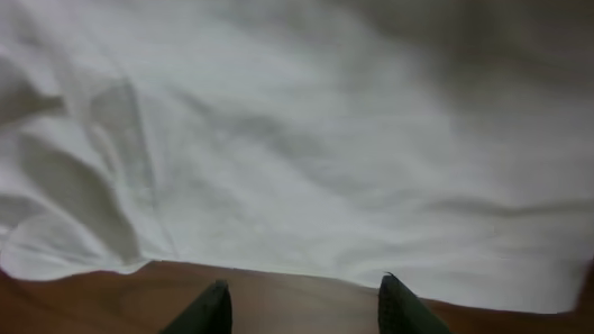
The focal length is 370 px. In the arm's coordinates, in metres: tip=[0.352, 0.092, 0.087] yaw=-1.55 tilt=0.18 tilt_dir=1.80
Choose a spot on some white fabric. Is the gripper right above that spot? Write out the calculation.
White fabric: at (346, 125)
Going straight down, the gripper lands at: (338, 154)
Offset right in the picture ≈ 0.003 m
Offset up in the picture ≈ 0.016 m
Picture right, in the arm's axes = (cos(yaw), sin(yaw)) = (cos(-1.55), sin(-1.55)) = (0.021, -1.000)
Picture up, in the arm's axes = (-sin(yaw), cos(yaw)) = (1.000, 0.021)
Move = offset right × picture right + offset up × picture up = 0.003 × (0.021, -1.000) + 0.016 × (1.000, 0.021) = (0.016, -0.003) m
New position = tip + move = (0.352, 0.092) + (0.016, -0.003) = (0.368, 0.089) m
Distance to move = √(0.016² + (-0.003)²) = 0.016 m
Lined up (within 0.02 m)? 0.016 < 0.02, so yes
